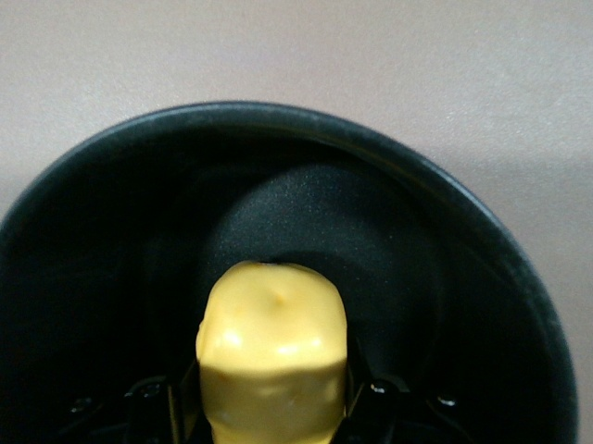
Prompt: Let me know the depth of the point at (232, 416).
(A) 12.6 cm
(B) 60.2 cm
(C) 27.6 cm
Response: (A)

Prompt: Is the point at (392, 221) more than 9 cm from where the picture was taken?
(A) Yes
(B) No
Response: (A)

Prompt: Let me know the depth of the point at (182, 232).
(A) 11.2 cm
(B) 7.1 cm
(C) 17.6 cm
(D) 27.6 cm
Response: (C)

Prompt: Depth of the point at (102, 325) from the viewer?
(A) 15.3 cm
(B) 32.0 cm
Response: (A)

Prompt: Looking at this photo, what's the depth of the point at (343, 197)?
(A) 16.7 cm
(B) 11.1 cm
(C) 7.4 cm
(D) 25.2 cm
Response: (A)

